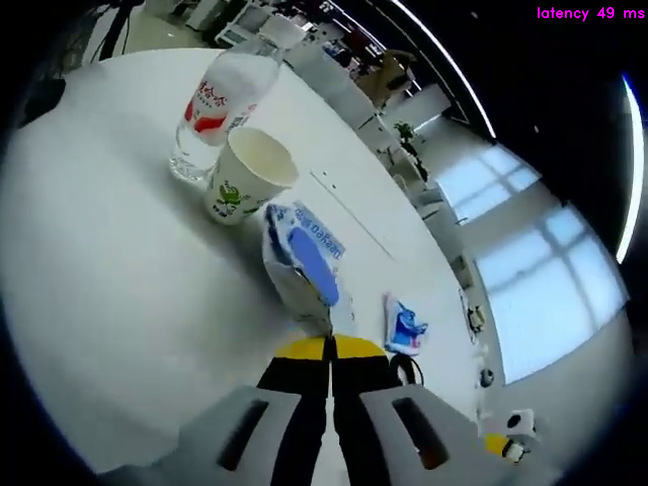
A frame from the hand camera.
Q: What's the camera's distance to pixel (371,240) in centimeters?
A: 44.7 cm.
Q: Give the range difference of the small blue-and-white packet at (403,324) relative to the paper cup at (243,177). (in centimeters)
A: 19.2 cm.
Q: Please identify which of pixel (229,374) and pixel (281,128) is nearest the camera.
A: Pixel (229,374).
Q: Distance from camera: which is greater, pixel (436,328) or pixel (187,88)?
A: Pixel (436,328).
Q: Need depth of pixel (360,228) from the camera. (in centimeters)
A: 43.8 cm.
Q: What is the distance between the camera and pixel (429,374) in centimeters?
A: 40.1 cm.
